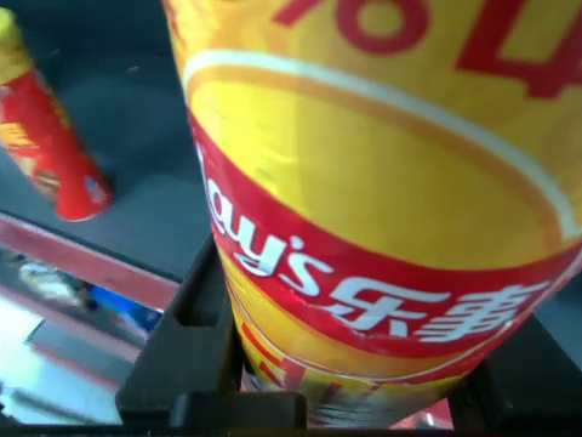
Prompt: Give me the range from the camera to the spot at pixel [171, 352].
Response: About 3.1 in.

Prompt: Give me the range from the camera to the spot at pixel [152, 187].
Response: About 18.4 in.

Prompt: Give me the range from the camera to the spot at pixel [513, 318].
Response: About 2.3 in.

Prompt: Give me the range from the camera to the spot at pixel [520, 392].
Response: About 2.7 in.

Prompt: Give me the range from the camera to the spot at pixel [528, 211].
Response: About 1.6 in.

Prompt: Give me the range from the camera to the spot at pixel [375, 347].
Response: About 2.5 in.

